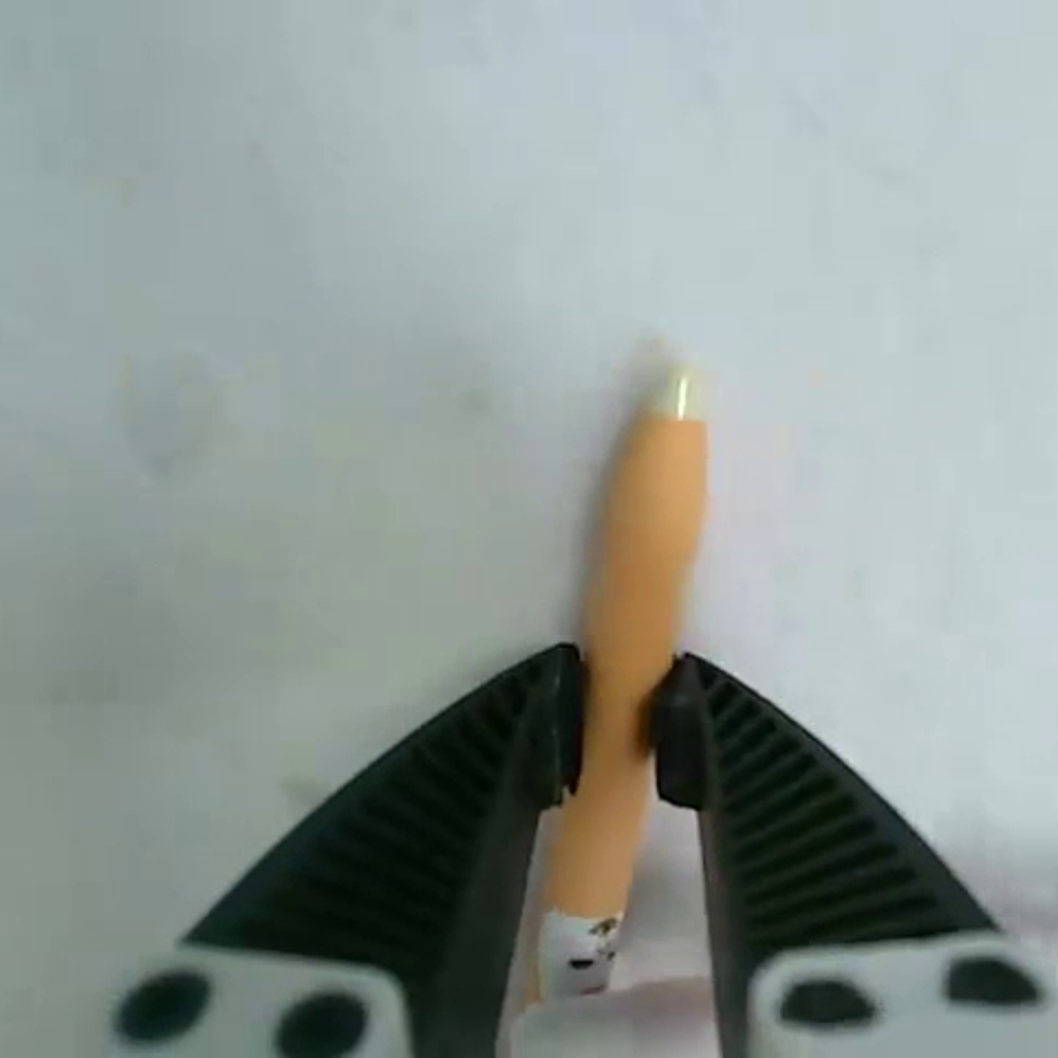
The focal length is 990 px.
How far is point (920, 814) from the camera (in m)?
0.14
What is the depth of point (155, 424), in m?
0.13
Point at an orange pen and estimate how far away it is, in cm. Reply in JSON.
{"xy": [644, 552], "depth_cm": 12.4}
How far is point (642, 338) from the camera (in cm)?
12.2
